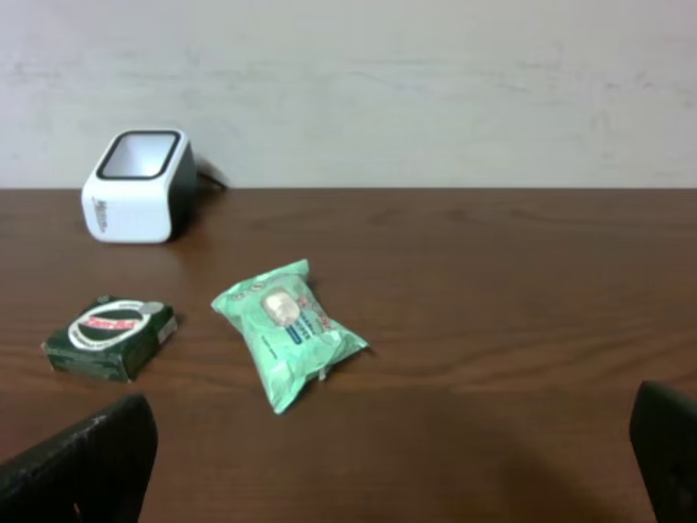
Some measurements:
Prompt: If the small dark green packet at (111, 340) were moved across to the opposite side of the gripper, which way would it go in the image, left or right?
Response: right

Prompt: If depth is the z coordinate along the optical axis, pointing away from the lens, is the depth of the mint-green packet at (296, 340) higher than that of the white barcode scanner?
Response: no

Prompt: Hit the small dark green packet at (111, 340) sideways toward the nearest side edge of the frame. Which way is that, right or left?
Response: left

Prompt: When handing tools across in bottom-to-top image order, which of the white barcode scanner or the small dark green packet at (111, 340) passes over first?
Response: the small dark green packet

Prompt: Is the white barcode scanner lost if only the left half of the frame is kept?
Response: no

Prompt: If they were exactly equal in size, which would fill less of the frame: the mint-green packet at (296, 340) or the white barcode scanner?
Response: the white barcode scanner

